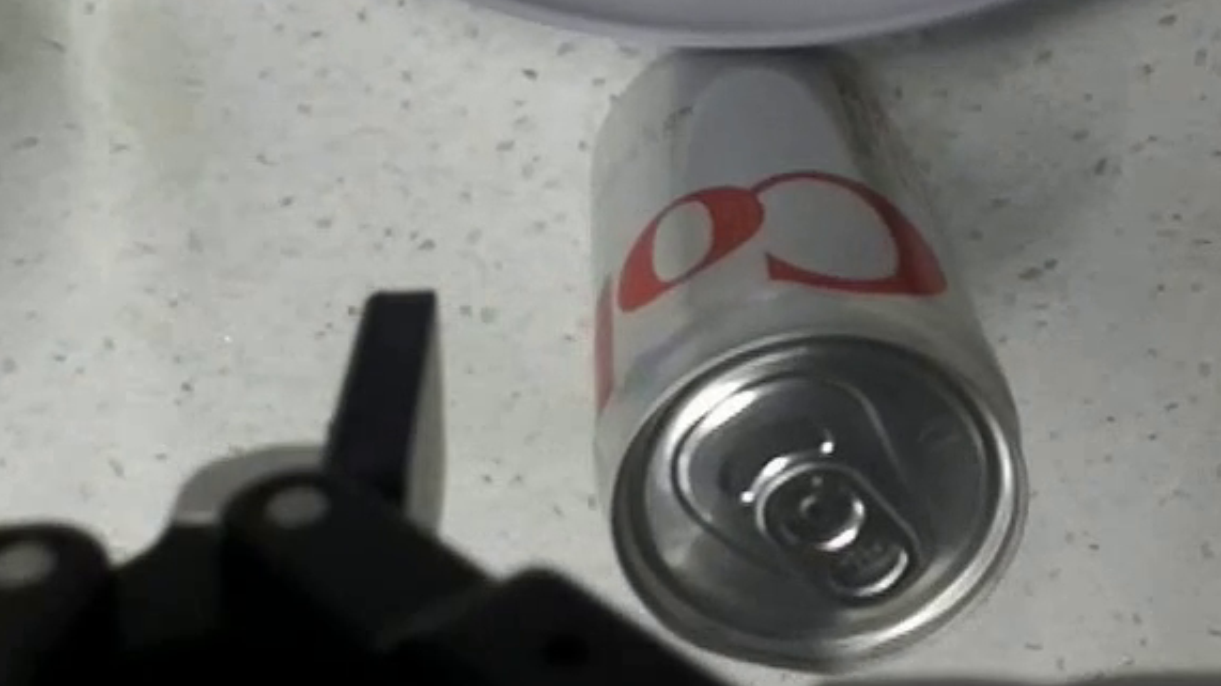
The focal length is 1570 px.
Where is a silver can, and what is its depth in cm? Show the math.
Position in the image: (805, 428)
Edges: (594, 364), (994, 359)
Span in the image = √((994 - 594)² + (364 - 359)²) = 400 px
Actual span ≈ 4.9 cm
Distance from the camera = focal length × actual span / span in the image = 1570 × 4.9 / 400 = 19.2 cm
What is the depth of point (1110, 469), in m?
0.314
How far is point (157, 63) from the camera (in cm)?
27.8
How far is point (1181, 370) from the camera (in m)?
0.304
